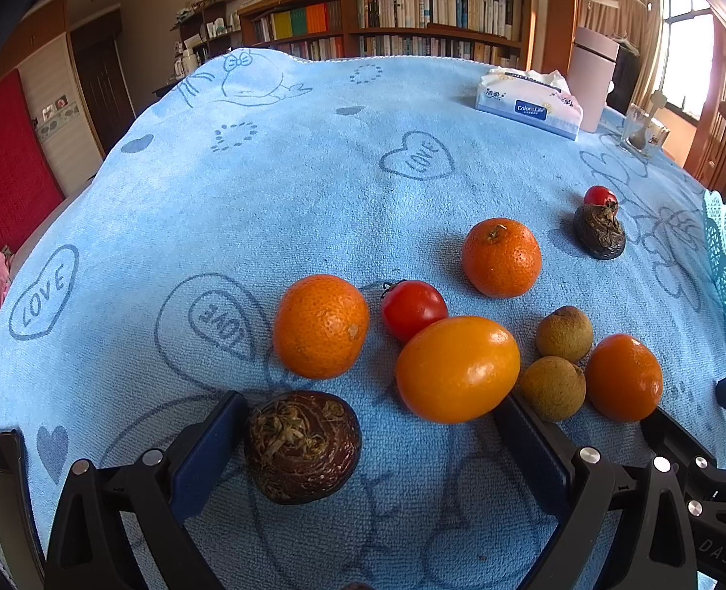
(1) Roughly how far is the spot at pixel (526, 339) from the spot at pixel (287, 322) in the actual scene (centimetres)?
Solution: Estimated: 10.1 centimeters.
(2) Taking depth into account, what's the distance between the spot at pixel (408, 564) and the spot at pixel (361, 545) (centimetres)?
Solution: About 1.8 centimeters.
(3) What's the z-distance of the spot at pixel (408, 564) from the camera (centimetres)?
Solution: Its depth is about 6.8 centimeters.
